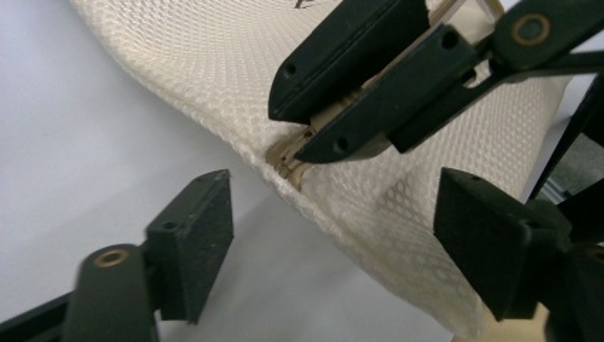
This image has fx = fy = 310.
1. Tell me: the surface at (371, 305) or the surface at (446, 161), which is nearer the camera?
That's the surface at (371, 305).
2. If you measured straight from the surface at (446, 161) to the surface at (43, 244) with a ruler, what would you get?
Close to 7.0 in.
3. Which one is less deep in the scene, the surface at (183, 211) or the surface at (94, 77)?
The surface at (183, 211) is in front.
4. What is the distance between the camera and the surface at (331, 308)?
Estimated at 5.1 in.
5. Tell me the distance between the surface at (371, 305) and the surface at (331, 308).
The distance is about 0.8 in.
